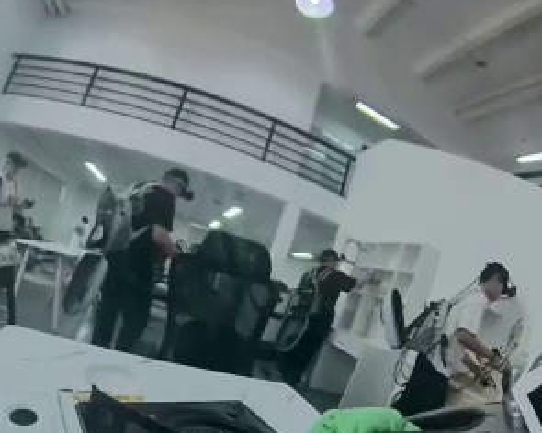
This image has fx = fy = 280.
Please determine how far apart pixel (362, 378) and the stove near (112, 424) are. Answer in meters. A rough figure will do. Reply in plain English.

The segment joining pixel (362, 378) and the stove near (112, 424) has a length of 2.7 m.

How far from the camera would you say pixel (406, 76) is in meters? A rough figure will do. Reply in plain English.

The distance between the lens and pixel (406, 76) is 5.7 m.

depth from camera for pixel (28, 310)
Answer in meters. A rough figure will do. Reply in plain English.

Pixel (28, 310) is at a depth of 2.0 m.

